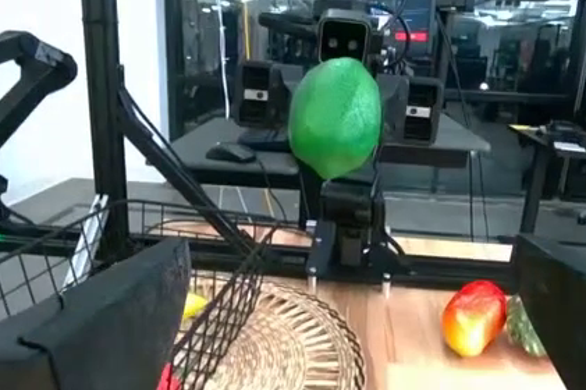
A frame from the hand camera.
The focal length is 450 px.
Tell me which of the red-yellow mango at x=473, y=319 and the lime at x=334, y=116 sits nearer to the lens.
For the red-yellow mango at x=473, y=319 versus the lime at x=334, y=116, closer to the camera is the lime.
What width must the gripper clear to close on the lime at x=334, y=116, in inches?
A gripper closing on the lime at x=334, y=116 needs an opening of about 2.5 inches.
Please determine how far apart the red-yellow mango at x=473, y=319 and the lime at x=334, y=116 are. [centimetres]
Going straight from the red-yellow mango at x=473, y=319 to the lime at x=334, y=116 covers 34.2 centimetres.
